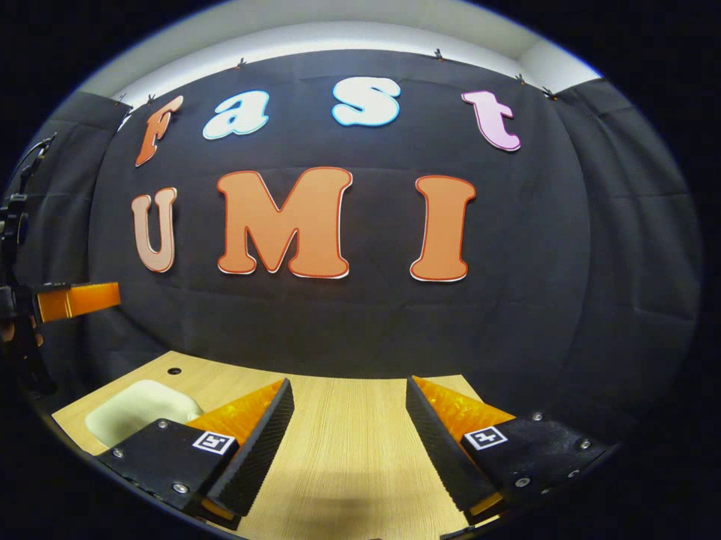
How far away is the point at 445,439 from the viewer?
0.236 ft

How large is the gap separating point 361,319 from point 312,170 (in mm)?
447

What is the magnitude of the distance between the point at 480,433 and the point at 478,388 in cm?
82.0

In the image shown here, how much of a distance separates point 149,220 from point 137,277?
26.0 centimetres

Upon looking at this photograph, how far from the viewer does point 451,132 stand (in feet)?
1.69

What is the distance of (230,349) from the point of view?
66.2cm

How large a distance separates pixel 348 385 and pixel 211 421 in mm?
645

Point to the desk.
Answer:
[341, 465]

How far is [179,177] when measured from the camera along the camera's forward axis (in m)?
0.53

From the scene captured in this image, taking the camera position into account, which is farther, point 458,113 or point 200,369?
point 200,369

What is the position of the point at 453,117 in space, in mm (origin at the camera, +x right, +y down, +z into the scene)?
(266, -479, 505)

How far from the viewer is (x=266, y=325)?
634 mm

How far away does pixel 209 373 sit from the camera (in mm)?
611

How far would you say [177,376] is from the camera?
1.786 ft

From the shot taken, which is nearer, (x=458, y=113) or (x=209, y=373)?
(x=458, y=113)

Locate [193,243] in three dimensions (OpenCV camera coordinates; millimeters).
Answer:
(-478, -92, 572)

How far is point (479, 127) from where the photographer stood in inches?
20.06
